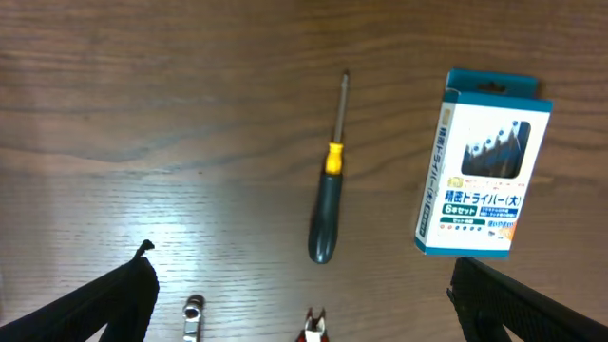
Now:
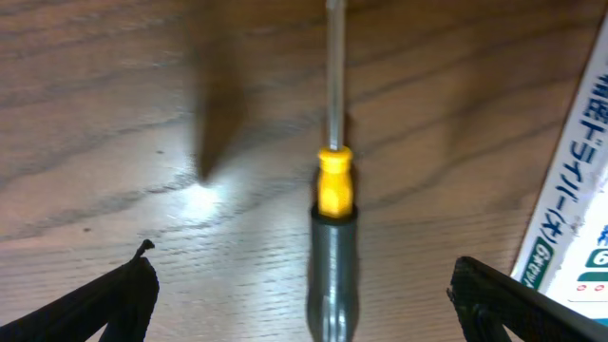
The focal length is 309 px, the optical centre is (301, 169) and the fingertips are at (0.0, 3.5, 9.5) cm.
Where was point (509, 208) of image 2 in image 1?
[413, 189]
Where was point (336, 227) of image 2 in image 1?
[333, 177]
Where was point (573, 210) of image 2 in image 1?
[435, 184]
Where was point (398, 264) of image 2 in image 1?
[358, 216]
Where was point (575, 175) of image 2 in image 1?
[435, 169]
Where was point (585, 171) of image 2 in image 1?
[438, 166]
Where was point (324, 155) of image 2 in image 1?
[331, 144]
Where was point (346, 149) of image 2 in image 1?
[341, 143]
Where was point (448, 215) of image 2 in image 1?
[385, 189]
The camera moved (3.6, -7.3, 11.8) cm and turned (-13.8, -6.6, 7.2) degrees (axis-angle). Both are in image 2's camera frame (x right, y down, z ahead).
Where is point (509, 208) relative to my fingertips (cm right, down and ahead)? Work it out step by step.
In image 1: (413, 189)
Lens distortion: small
With the camera's turn undone = (413, 189) rotated by (13.8, 6.6, -7.2) degrees = (455, 95)
Disparity in y = 95 − 208 = -113 px
Pixels from centre = 95 − 169 = -74 px
Depth = (focal length × move down − pixels from centre × move ahead) / disparity = (309 × (-7.3) − (-74) × 11.8) / (-113) = (-2255.7 − (-873.2)) / (-113) = -1382.5 / (-113) = 12.2 cm
Right of the camera = (x − centre x) × depth / focal length = (509 − 301) × 12.2 / 309 = 8.2 cm
Down from the camera = (y − centre y) × depth / focal length = (208 − 169) × 12.2 / 309 = 1.5 cm
From the fingertips = (right, down, depth) − fingertips = (8.2, 1.5, 12.2) − (0.0, 3.5, 9.5) = (8.2, -2.0, 2.7) cm
Would the fingertips close on that exact spot? no
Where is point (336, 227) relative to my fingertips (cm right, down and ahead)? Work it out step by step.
In image 1: (333, 177)
Lens distortion: small
With the camera's turn undone = (333, 177) rotated by (13.8, 6.6, -7.2) degrees = (367, 94)
Disparity in y = 94 − 227 = -133 px
Pixels from centre = 94 − 169 = -75 px
Depth = (focal length × move down − pixels from centre × move ahead) / disparity = (309 × (-7.3) − (-75) × 11.8) / (-133) = (-2255.7 − (-885)) / (-133) = -1370.7 / (-133) = 10.3 cm
Right of the camera = (x − centre x) × depth / focal length = (336 − 301) × 10.3 / 309 = 1.2 cm
Down from the camera = (y − centre y) × depth / focal length = (227 − 169) × 10.3 / 309 = 1.9 cm
From the fingertips = (right, down, depth) − fingertips = (1.2, 1.9, 10.3) − (0.0, 3.5, 9.5) = (1.2, -1.6, 0.8) cm
Would the fingertips close on that exact spot? maybe
